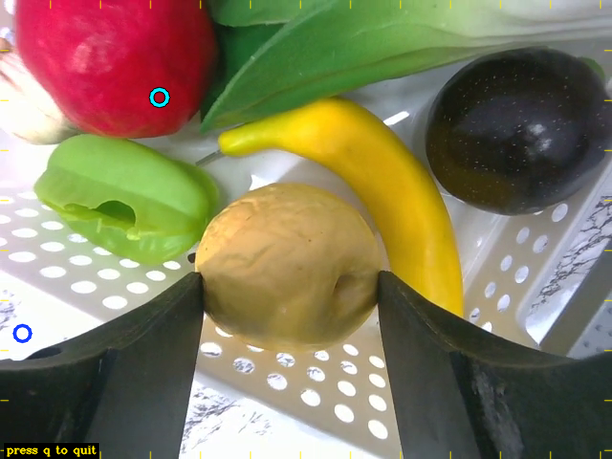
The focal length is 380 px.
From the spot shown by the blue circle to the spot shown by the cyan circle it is 21.3 centimetres.
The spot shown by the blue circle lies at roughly 25.0 centimetres from the camera.
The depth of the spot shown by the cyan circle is 13.7 centimetres.
